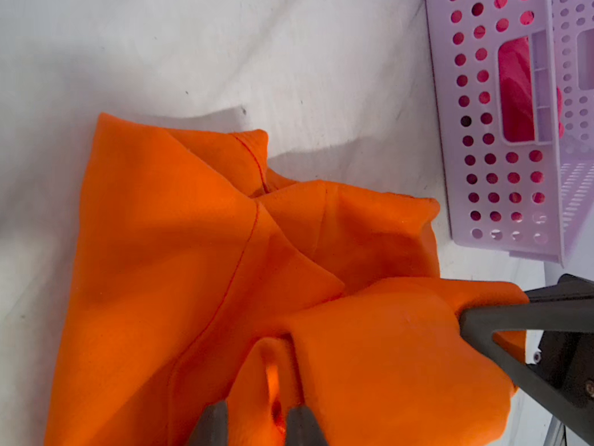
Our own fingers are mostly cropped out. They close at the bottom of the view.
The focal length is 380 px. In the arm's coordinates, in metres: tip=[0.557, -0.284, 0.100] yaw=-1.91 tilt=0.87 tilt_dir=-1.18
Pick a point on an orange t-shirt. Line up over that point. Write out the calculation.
Orange t-shirt: at (189, 251)
Spot straight below the gripper: (155, 367)
Gap right in the picture ~ 0.012 m
Gap up in the picture ~ 0.039 m
Picture right, in the arm's axes = (cos(yaw), sin(yaw)) = (cos(-1.91), sin(-1.91)) = (-0.333, -0.943)
Picture up, in the arm's axes = (-sin(yaw), cos(yaw)) = (0.943, -0.333)
Move = gap right * picture right + gap up * picture up = 0.012 * (-0.333, -0.943) + 0.039 * (0.943, -0.333) = (0.033, -0.024) m
New position = tip + move = (0.557, -0.284) + (0.033, -0.024) = (0.590, -0.308) m
Distance to move = sqrt(0.033**2 + (-0.024)**2) = 0.041 m
Lined up already (within 0.02 m)? 0.041 >= 0.02, so no
